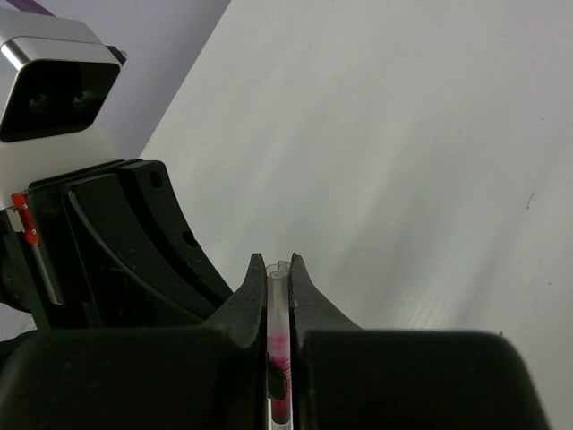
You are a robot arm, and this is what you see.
As seen in the photo, which lies farther from the camera: the spot at column 172, row 137 or the spot at column 25, row 211? Tell me briefly. The spot at column 172, row 137 is the farther one.
What's the camera-distance offset of the spot at column 260, row 181 beyond the spot at column 402, row 376 in mm? Roughly is fine. Tell me briefly. Looks like 372 mm.
Let me know the depth of the spot at column 491, row 313. Measure in mm. Roughly is fine. Tell me briefly. Roughly 241 mm.
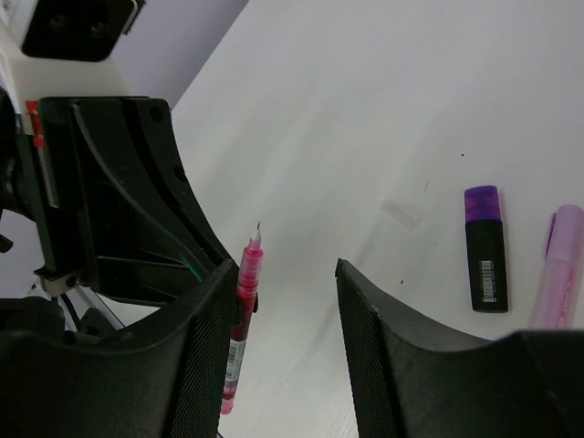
As seen in the photo, which lies farther from the camera: the spot at column 84, row 193 or the spot at column 159, row 28? Tell me briefly. The spot at column 159, row 28 is the farther one.
What's the camera-distance offset of the spot at column 409, row 117 beyond the spot at column 19, row 114 in mm? Roughly is fine. Tell me briefly. Looks like 240 mm.
Let me know the depth of the spot at column 248, row 14. Measure in mm. Roughly is fine. Tell me briefly. Roughly 700 mm.
